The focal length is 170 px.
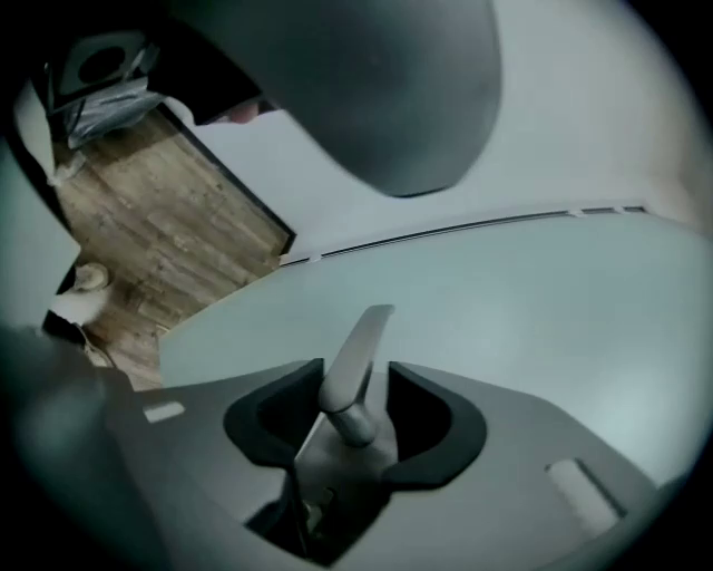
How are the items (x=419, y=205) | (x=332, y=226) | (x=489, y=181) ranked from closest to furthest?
1. (x=489, y=181)
2. (x=419, y=205)
3. (x=332, y=226)

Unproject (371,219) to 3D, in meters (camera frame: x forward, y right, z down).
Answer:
(0.795, 0.065, -0.315)

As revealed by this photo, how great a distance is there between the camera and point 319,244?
996mm

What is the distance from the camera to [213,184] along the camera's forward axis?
2.363 feet

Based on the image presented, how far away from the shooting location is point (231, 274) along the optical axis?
34.92 inches

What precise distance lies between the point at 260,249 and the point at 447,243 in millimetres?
1104

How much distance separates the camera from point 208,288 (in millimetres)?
775

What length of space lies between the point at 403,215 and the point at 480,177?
0.35 metres

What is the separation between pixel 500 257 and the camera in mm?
482

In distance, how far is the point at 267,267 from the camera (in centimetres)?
110.1

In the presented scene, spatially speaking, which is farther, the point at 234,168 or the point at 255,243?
the point at 255,243

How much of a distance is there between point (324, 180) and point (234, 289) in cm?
83.1

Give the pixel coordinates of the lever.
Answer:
(357, 358)

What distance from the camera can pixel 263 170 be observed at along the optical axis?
2.351 ft

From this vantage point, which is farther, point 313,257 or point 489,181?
point 313,257

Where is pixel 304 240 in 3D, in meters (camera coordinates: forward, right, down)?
(1.078, -0.358, -0.287)

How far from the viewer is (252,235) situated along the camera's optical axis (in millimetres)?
979

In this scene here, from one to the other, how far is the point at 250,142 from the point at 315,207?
49.1 centimetres
